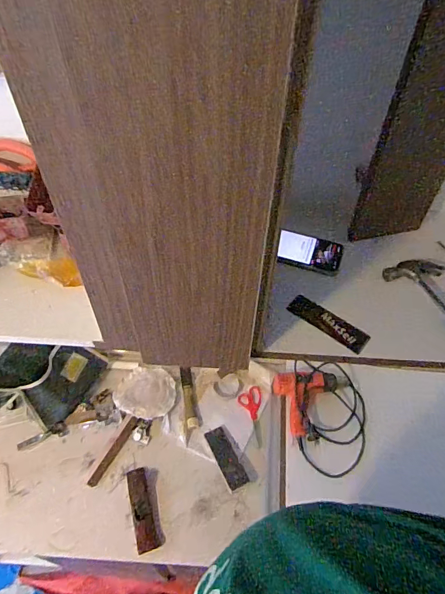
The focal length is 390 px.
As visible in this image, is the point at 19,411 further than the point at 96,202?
Yes

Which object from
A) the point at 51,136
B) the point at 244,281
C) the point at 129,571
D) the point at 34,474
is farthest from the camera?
the point at 129,571

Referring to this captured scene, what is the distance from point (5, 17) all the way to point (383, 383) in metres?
1.18

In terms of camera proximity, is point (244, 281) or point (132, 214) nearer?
point (132, 214)

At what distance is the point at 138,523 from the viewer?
39.66 inches

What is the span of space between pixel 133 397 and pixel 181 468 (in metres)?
0.25

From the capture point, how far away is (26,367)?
113.8 cm

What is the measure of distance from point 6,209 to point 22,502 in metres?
0.79

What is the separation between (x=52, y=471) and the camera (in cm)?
106.7

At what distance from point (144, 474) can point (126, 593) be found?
733mm

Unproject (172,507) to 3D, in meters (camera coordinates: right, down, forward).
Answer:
(-0.130, 0.545, 1.026)

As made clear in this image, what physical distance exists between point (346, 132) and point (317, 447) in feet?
2.68

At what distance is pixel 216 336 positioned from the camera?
1.771 feet

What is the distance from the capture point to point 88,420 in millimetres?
1157

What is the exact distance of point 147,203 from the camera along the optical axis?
14.79 inches

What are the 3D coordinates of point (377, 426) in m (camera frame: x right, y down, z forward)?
(0.428, 0.356, 1.089)

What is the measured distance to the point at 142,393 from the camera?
1185 millimetres

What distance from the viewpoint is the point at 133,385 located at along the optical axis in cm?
119.9

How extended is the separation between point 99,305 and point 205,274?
0.18m

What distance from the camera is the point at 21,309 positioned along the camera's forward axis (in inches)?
26.03

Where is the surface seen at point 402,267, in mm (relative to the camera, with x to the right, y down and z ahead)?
(318, -52, 695)

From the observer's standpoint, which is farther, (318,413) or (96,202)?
(318,413)

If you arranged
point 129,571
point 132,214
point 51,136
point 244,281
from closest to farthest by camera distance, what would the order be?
point 51,136 → point 132,214 → point 244,281 → point 129,571
